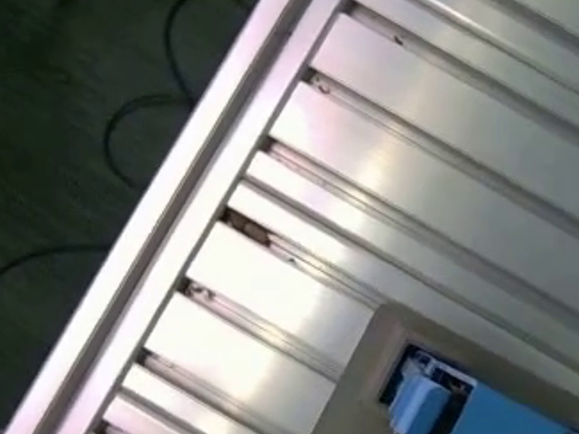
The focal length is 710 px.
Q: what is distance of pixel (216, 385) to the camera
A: 34.5 centimetres.
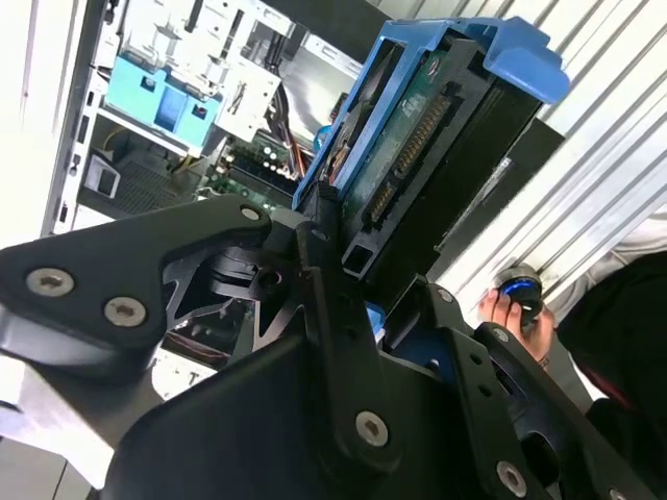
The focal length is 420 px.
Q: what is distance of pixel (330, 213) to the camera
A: 13.6 centimetres.
